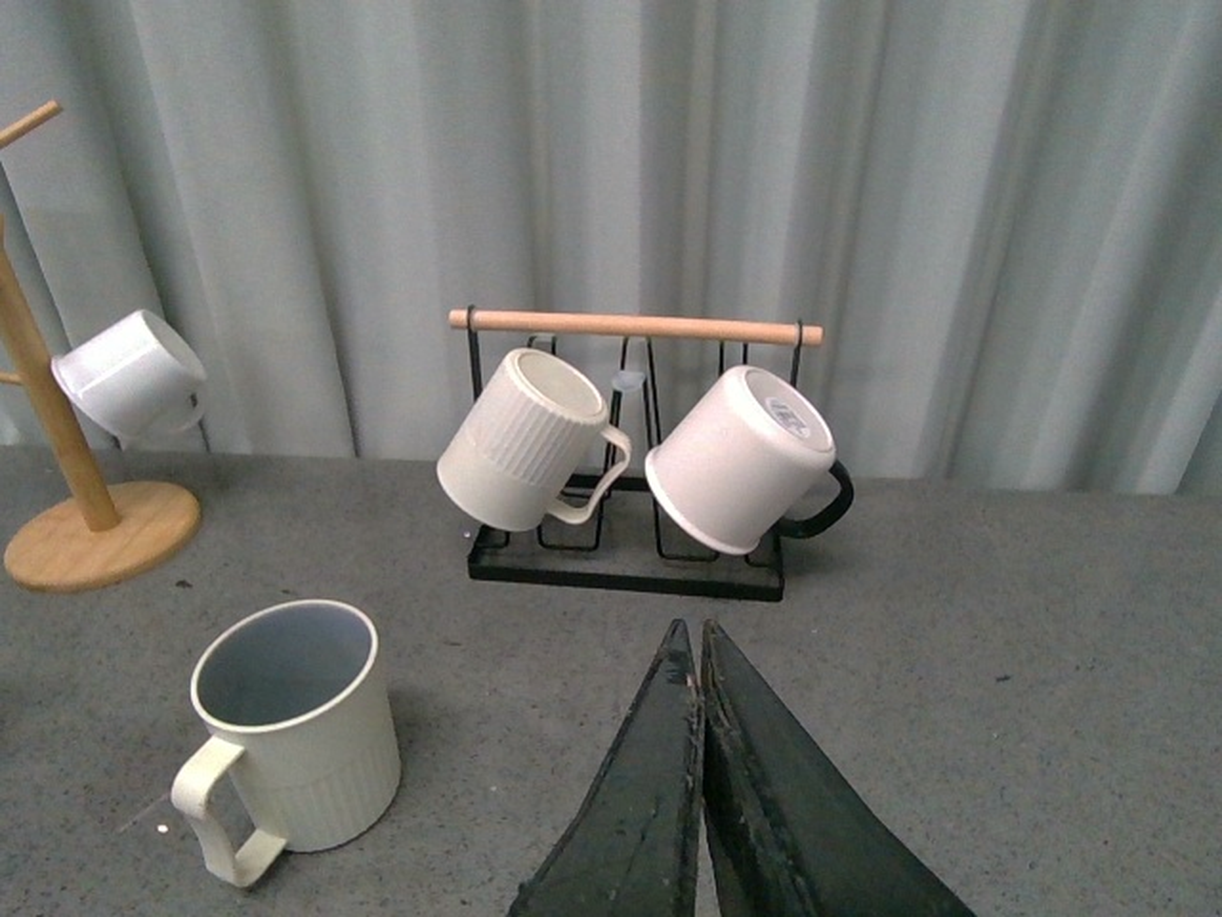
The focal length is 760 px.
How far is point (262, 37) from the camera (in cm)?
52.4
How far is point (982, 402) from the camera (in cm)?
68.3
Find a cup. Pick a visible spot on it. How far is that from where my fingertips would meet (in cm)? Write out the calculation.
Where the fingertips would meet: at (671, 638), depth ~ 10.0 cm
Cup: at (291, 702), depth ~ 39.3 cm
Forward = object depth - fingertip depth = 39.3 - 10.0 = 29.3 cm
Right of the fingertips ~ -17.5 cm
Down from the fingertips ~ 9.9 cm
Straight-line distance = sqrt(forward**2 + right**2 + down**2) = sqrt(29.3**2 + (-17.5)**2 + 9.9**2) = 35.5 cm
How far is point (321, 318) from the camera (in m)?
0.641
